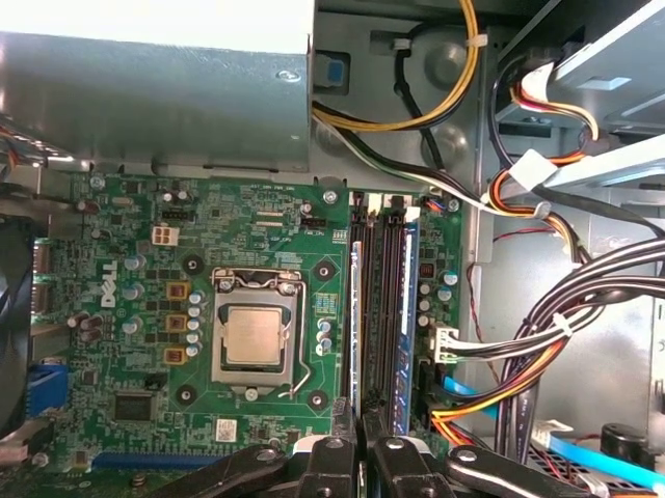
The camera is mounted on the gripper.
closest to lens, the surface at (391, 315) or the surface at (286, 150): the surface at (286, 150)
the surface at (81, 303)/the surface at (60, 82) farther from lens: the surface at (81, 303)
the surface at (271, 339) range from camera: 23.4 centimeters
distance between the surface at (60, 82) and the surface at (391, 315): 18.5 centimeters
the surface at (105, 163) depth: 24.1 centimeters
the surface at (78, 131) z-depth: 18.1 centimeters
